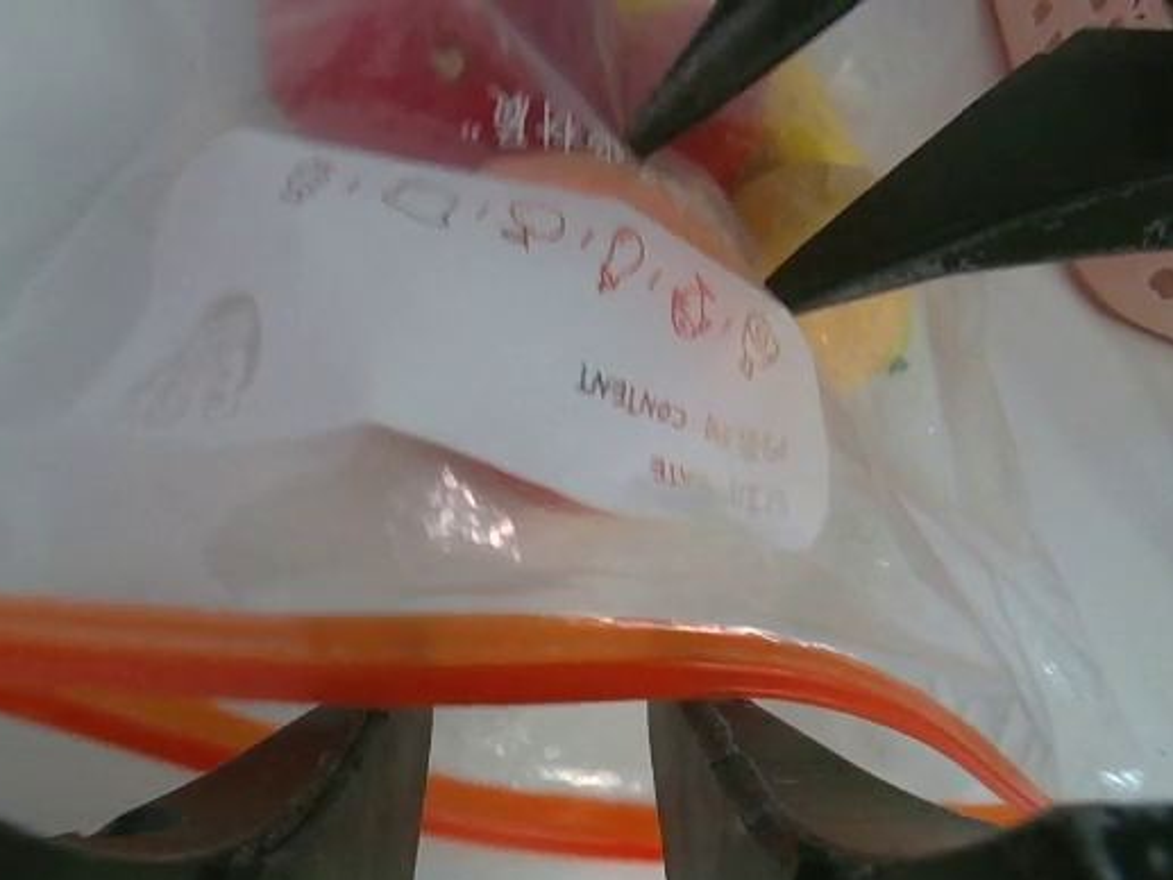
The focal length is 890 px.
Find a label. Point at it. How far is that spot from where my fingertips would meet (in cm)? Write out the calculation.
Where the fingertips would meet: pixel (538, 656), depth ≈ 14.9 cm
Label: pixel (522, 327), depth ≈ 12.7 cm
Ahead = object depth - fingertip depth = 12.7 - 14.9 = -2.2 cm
Right of the fingertips ≈ -0.2 cm
Down from the fingertips ≈ -5.0 cm
Total distance = √(ahead² + right² + down²) = √((-2.2)² + (-0.2)² + (-5.0)²) = 5.5 cm
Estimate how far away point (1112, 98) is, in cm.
13.9
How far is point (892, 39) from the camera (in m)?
0.370
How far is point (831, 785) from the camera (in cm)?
8.4
